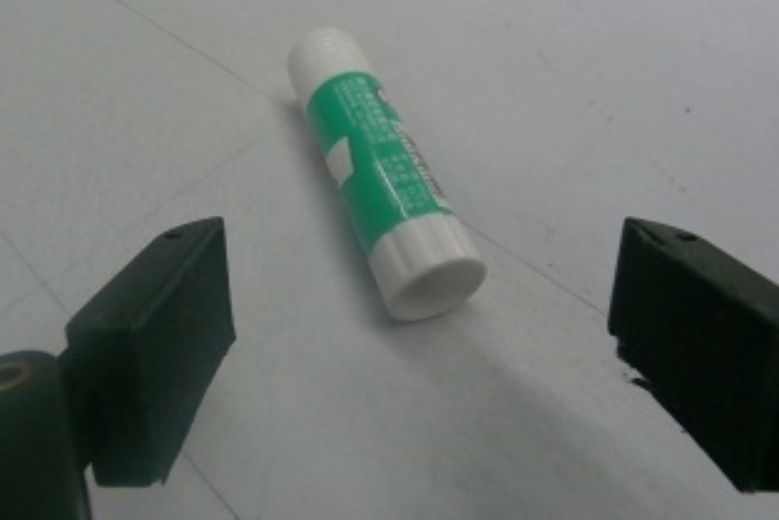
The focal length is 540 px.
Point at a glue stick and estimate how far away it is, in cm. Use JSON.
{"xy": [384, 187], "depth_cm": 13.5}
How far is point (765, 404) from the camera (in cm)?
6.6
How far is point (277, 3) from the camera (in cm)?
23.0
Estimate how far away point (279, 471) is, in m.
0.119
